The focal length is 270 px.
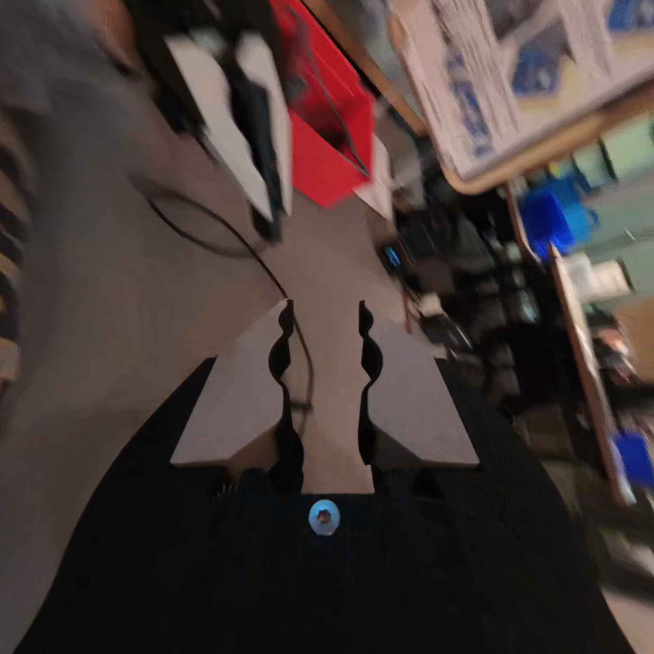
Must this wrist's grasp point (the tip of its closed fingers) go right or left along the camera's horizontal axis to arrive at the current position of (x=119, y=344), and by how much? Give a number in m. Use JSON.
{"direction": "left", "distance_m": 0.190}

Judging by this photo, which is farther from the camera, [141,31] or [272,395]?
[141,31]

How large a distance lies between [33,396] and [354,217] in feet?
1.697

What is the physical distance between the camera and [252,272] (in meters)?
0.363

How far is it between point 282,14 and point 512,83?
1.215 ft

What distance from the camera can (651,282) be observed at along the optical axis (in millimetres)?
2666

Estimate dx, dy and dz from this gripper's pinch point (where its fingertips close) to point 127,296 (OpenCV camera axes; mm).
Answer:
(-191, -16, 110)

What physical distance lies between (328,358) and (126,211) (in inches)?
11.87

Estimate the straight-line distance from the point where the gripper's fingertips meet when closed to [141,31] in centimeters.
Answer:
17.3

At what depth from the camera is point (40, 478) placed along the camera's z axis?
202 millimetres

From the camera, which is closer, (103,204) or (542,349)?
(103,204)

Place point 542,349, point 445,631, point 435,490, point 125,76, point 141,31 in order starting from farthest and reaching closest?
1. point 542,349
2. point 125,76
3. point 141,31
4. point 435,490
5. point 445,631

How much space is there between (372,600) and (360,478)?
41.9cm

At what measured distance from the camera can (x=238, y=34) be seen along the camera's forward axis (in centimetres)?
17.6

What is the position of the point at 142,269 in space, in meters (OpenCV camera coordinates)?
(-0.186, -0.058, 0.277)

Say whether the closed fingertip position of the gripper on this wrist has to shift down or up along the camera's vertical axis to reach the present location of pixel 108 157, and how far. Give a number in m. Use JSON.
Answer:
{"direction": "up", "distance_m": 0.158}

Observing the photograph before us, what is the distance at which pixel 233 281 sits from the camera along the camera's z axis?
0.341 meters

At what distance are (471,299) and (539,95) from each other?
5.889 feet

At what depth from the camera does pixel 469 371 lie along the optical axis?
8.245ft

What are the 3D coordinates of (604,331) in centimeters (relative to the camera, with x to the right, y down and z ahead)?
(157.6, 2.6, 155.8)

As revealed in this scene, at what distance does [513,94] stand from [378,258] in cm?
33.3

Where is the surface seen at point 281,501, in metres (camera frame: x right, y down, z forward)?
(-0.009, 0.033, 0.053)

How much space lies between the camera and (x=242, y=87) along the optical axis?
0.596 ft

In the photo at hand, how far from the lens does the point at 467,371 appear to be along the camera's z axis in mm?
2480

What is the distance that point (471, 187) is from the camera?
0.513 metres

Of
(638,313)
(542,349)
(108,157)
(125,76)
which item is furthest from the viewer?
(542,349)
